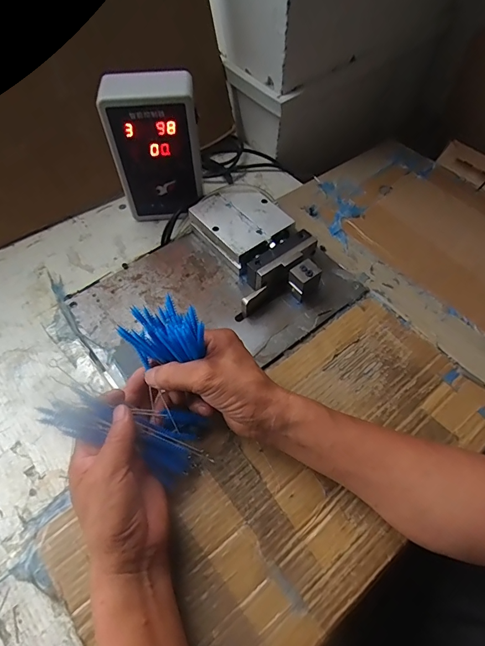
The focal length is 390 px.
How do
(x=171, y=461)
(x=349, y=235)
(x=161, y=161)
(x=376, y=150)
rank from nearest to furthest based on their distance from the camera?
(x=171, y=461) → (x=161, y=161) → (x=349, y=235) → (x=376, y=150)

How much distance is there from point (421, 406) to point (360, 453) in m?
0.134

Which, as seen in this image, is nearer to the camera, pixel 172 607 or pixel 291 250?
pixel 172 607

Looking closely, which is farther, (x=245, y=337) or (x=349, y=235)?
(x=349, y=235)

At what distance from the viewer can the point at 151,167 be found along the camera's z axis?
1.684 ft

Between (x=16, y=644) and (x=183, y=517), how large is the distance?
0.159m

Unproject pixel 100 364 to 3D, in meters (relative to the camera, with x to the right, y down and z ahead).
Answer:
(-0.163, 0.047, 0.448)

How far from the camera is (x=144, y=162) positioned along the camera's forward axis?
19.90 inches

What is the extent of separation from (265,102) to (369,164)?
20.0 cm

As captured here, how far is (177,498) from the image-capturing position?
37.5cm

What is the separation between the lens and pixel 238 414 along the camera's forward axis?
334 millimetres

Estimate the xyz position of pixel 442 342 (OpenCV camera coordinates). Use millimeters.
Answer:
(238, 23, 465)

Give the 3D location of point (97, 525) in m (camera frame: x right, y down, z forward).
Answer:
(-0.109, 0.152, 0.294)

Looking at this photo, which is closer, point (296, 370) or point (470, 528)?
point (470, 528)

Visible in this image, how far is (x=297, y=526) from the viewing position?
0.361 meters

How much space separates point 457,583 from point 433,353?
0.250m

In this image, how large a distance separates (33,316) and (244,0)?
0.502 m

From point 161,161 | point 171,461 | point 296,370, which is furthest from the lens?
point 161,161

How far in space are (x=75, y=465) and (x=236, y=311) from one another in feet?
0.801

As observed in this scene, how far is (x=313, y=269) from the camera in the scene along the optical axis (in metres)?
0.465

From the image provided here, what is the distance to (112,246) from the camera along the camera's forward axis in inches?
22.00

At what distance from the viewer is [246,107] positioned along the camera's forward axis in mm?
652

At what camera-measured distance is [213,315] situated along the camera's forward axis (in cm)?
47.9
